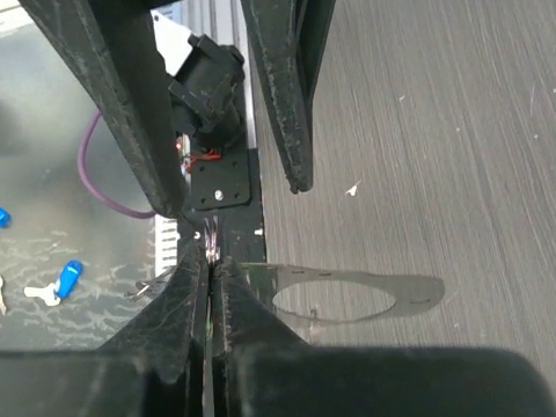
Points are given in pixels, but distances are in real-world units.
[request] What distance is there between the spot at pixel (360, 136) and the spot at pixel (436, 219)? Roughly is fine.
[reply] 5 inches
[request] Distance of the spot at pixel (436, 219) from camera < 8 inches?
[reply] nope
[request] what is distance of the spot at pixel (29, 335) to the camera
Roughly is fine.
[reply] 22 inches
